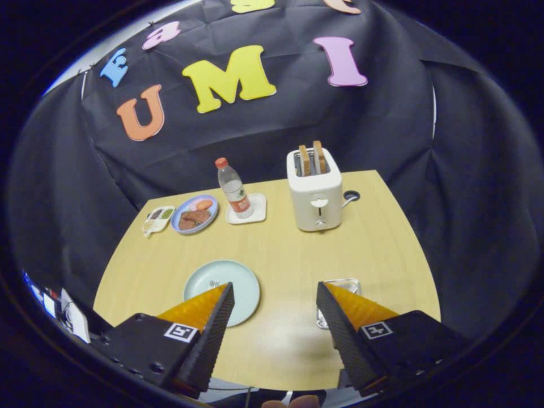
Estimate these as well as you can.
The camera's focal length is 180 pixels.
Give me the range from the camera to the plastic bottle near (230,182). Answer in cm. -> roughly 48.9 cm
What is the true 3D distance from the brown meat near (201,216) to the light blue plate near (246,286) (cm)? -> roughly 34.2 cm
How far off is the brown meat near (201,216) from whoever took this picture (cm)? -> roughly 60.8 cm
